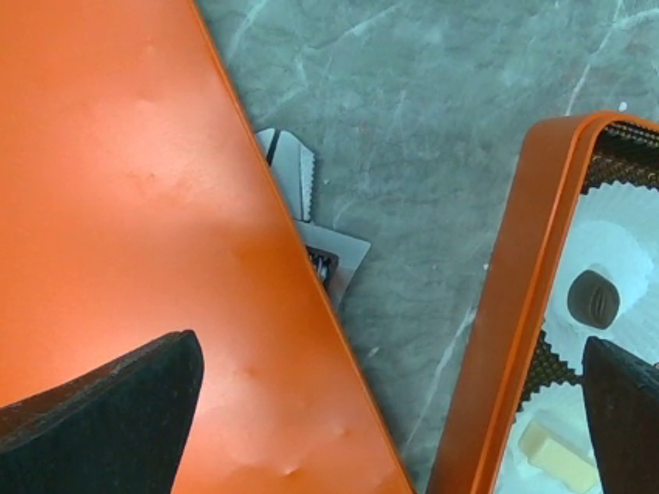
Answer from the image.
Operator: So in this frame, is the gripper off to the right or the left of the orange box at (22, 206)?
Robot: right
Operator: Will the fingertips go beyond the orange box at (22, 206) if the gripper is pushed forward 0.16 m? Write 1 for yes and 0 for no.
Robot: 1
